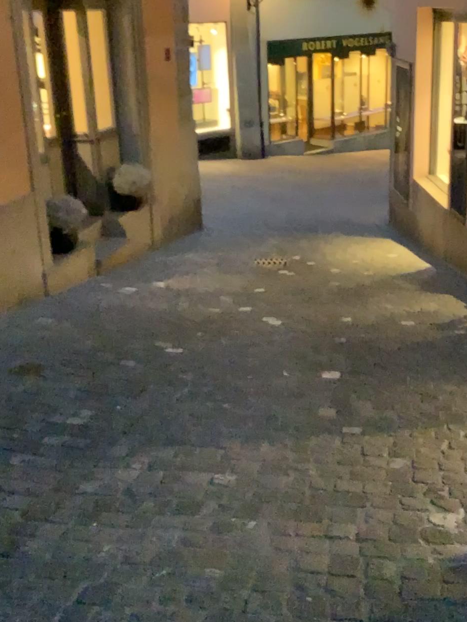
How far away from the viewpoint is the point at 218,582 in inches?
95.3

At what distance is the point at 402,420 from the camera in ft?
11.9

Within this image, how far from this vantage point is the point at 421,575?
2.41m

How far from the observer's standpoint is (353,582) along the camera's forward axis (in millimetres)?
2385

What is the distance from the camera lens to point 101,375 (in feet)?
14.3

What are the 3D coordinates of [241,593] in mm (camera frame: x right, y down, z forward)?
(22, 802, 2356)

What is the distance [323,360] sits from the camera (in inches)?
178

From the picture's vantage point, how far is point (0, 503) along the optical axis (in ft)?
9.73

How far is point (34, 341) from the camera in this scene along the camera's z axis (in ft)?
16.4

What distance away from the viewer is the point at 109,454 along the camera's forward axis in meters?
3.38

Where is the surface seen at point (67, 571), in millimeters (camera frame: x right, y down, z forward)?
(-502, 787, 2524)

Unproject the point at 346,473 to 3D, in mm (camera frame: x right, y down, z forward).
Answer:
(432, 618, 3113)
